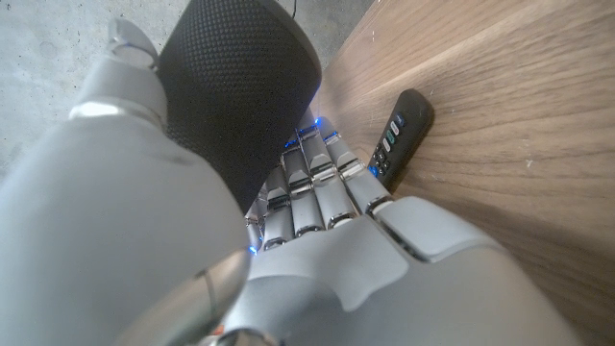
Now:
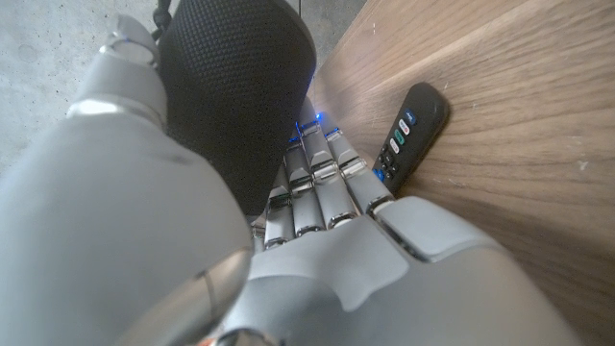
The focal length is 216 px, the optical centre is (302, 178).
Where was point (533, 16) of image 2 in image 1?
[498, 38]
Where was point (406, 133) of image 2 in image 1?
[396, 133]
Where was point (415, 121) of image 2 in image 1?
[404, 123]
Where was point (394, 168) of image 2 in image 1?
[386, 165]
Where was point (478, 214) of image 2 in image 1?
[453, 206]
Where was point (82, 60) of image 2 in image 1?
[98, 57]
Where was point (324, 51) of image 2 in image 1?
[329, 52]
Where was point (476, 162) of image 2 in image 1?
[453, 161]
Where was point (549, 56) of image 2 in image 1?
[508, 72]
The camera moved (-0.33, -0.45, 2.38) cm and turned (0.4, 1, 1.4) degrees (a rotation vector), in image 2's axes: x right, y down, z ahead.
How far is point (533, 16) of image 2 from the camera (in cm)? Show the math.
Match in image 1: (498, 38)
Lens distortion: small, but non-square pixels can throw off triangulation
Depth by eye ≈ 11.2 cm
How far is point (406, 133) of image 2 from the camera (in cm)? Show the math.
Match in image 1: (396, 133)
Lens distortion: small
Corrected for the turn = (396, 133) rotated by (-0.4, -1, -1.4) degrees = (390, 133)
Disparity in x = 390 − 406 = -16 px
Pixels from centre = 390 − 302 = 88 px
Depth = (focal length × move right − pixels from centre × move ahead) ÷ disparity = (216 × (-0.33) − 88 × 2.38) ÷ (-16) = (-71.28 − 209.44) ÷ (-16) = -280.72 ÷ (-16) = 17.5 cm
